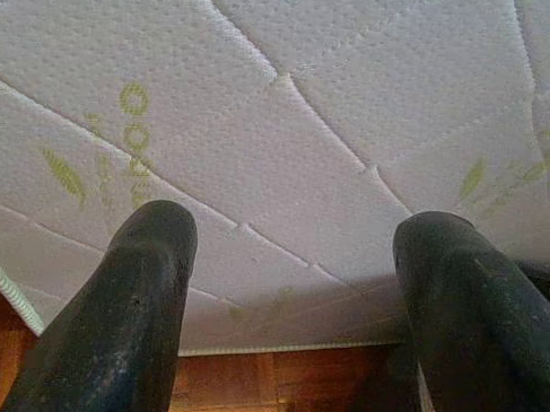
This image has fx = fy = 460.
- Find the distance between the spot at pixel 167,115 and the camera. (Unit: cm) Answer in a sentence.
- Along the camera's viewing axis, the spot at pixel 167,115 is 25.4cm out.
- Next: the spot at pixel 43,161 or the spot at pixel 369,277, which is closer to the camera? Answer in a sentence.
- From the camera's viewpoint, the closer of the spot at pixel 43,161 and the spot at pixel 369,277 is the spot at pixel 43,161.
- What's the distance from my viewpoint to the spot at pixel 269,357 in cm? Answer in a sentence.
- In this image, the depth of the spot at pixel 269,357 is roughly 67.6cm.
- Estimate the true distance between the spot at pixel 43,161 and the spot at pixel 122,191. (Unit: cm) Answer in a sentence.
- The estimated distance from the spot at pixel 122,191 to the spot at pixel 43,161 is 5.3cm.
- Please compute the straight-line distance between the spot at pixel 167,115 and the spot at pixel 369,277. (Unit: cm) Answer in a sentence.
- As the crow flies, the spot at pixel 167,115 to the spot at pixel 369,277 is 30.8cm.
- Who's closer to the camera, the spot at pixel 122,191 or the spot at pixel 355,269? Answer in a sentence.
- When the spot at pixel 122,191 and the spot at pixel 355,269 are compared by distance to the camera, the closer is the spot at pixel 122,191.
